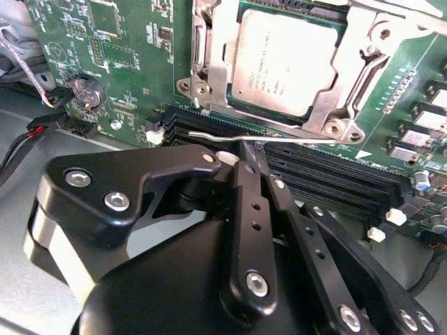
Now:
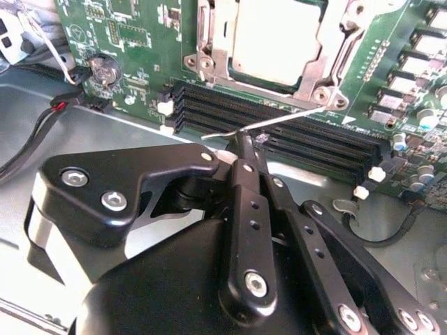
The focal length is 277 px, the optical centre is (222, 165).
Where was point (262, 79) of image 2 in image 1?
[266, 109]
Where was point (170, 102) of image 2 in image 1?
[160, 130]
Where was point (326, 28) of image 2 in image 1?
[344, 54]
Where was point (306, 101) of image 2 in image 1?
[317, 134]
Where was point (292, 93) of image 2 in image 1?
[300, 125]
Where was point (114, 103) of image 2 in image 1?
[100, 127]
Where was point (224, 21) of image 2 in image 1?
[223, 43]
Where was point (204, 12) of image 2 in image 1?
[199, 33]
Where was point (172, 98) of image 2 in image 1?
[162, 127]
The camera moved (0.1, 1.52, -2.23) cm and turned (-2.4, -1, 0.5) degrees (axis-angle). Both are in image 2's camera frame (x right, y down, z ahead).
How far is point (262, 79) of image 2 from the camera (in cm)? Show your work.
Same point in image 1: (266, 109)
Lens distortion: small
With the camera's turn undone = (266, 109) rotated by (2.4, 1, -0.5) degrees = (271, 96)
Shift in y = 96 − 79 = 17 px
Pixels from centre = 96 − 165 = -69 px
Depth = (focal length × move down − pixels from centre × move ahead) ÷ shift = (277 × 1.52 − (-69) × (-2.23)) ÷ 17 = (421.04 − 153.87) ÷ 17 = 267.17 ÷ 17 = 15.7 cm
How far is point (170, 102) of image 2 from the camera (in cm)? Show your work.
Same point in image 1: (160, 130)
Lens distortion: small
With the camera's turn undone = (160, 130) rotated by (2.4, 1, -0.5) degrees = (164, 119)
Shift in y = 119 − 102 = 17 px
Pixels from centre = 119 − 165 = -46 px
Depth = (focal length × move down − pixels from centre × move ahead) ÷ shift = (277 × 1.52 − (-46) × (-2.23)) ÷ 17 = (421.04 − 102.58) ÷ 17 = 318.46 ÷ 17 = 18.7 cm
